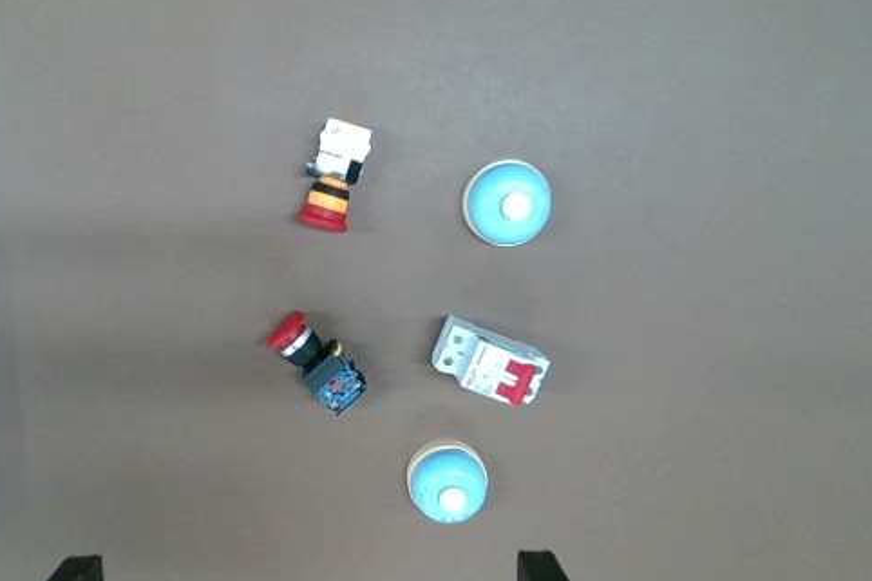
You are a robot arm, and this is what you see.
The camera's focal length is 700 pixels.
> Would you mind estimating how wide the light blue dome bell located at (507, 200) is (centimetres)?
The light blue dome bell located at (507, 200): about 6.1 centimetres.
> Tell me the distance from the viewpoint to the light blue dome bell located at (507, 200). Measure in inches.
It's roughly 19.3 inches from the lens.
